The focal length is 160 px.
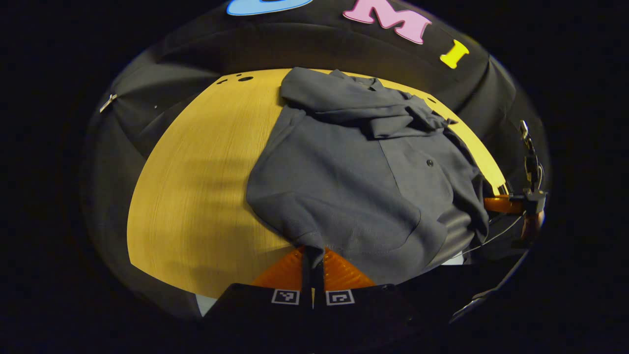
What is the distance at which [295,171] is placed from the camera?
7.60 inches

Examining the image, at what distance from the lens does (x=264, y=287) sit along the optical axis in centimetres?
6.4

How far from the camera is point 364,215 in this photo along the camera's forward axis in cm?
16.4

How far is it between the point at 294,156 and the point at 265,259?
0.485ft

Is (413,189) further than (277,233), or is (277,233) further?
(413,189)

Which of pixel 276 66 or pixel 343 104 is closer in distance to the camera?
pixel 343 104

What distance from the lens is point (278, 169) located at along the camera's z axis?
0.631 ft

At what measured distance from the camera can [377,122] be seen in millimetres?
230

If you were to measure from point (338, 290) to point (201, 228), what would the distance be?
0.528 feet

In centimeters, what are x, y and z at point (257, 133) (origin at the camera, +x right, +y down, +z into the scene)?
(-9.4, -8.7, 23.8)

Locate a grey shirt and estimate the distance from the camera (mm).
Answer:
[354,182], 186 mm

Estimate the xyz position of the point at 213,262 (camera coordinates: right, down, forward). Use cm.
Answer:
(-10.8, 10.0, 12.2)

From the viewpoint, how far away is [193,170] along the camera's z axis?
0.603 ft

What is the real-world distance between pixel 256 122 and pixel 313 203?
0.206 m

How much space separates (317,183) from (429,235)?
0.161m

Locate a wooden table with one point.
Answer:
(197, 187)

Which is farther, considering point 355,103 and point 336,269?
point 355,103

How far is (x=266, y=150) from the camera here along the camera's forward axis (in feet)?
0.687

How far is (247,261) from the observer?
5.07 inches
